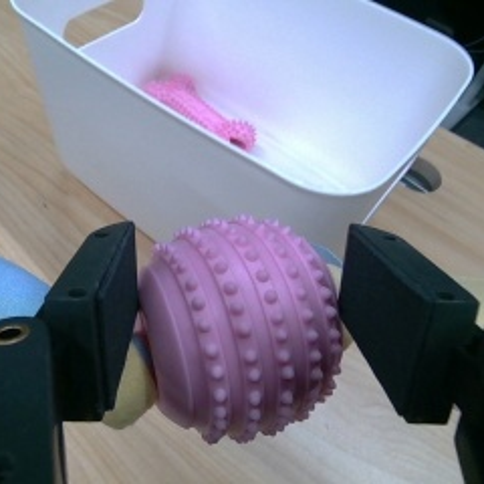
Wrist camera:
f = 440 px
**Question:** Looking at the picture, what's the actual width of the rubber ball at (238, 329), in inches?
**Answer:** Approximately 1.7 inches.

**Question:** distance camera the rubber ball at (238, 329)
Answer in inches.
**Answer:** Approximately 3.6 inches.

